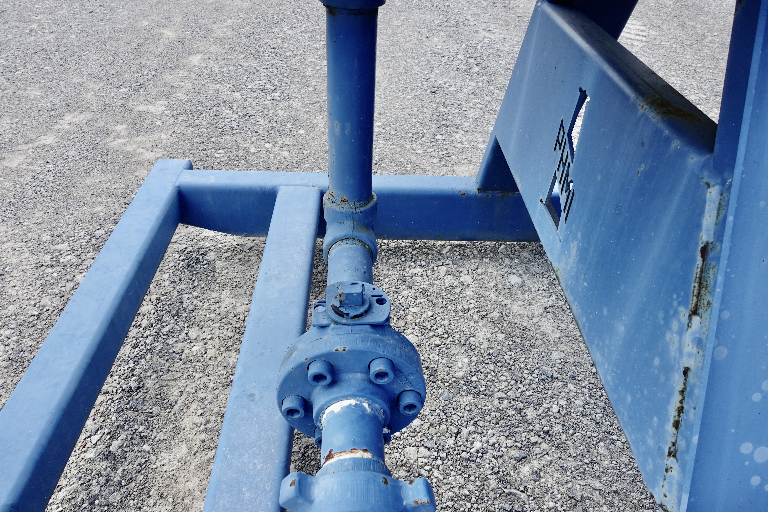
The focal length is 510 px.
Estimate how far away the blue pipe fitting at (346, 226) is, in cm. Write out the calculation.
Edges: (327, 190), (327, 262)
True size ≈ 10.5 cm
Size in pixels = 262 - 190 = 72 px
Distance from the camera = focal length · true size / size in pixels = 510 · 10.5 / 72 = 74.4 cm
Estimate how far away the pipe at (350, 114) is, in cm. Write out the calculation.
Edges: (354, 0), (352, 201)
True size ≈ 26.2 cm
Size in pixels = √((354 - 352)² + (201 - 0)²) = 201 px
Distance from the camera = focal length · true size / size in pixels = 510 · 26.2 / 201 = 66.5 cm
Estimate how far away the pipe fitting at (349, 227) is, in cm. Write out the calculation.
Edges: (327, 190), (327, 263)
True size ≈ 10.7 cm
Size in pixels = 263 - 190 = 73 px
Distance from the camera = focal length · true size / size in pixels = 510 · 10.7 / 73 = 74.8 cm
